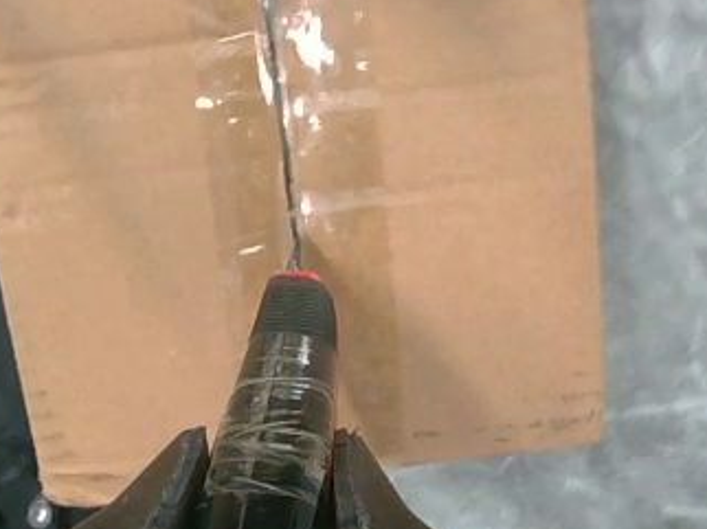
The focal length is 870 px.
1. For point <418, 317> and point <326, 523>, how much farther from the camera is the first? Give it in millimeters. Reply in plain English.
Point <418, 317> is more remote from the camera than point <326, 523> by 114 millimeters.
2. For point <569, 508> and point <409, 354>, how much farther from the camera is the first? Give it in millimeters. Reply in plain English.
Point <569, 508> is more remote from the camera than point <409, 354> by 124 millimeters.
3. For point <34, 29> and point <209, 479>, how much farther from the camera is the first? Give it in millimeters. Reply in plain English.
Point <34, 29> is more remote from the camera than point <209, 479> by 93 millimeters.
